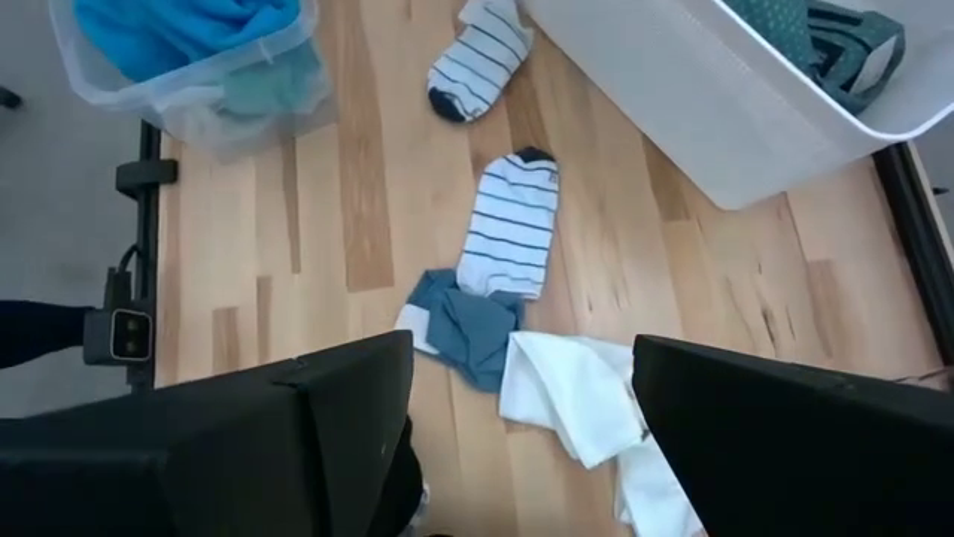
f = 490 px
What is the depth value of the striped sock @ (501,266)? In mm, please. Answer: It's 459 mm away.
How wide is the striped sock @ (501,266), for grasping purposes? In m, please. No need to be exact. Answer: I'd estimate 0.08 m.
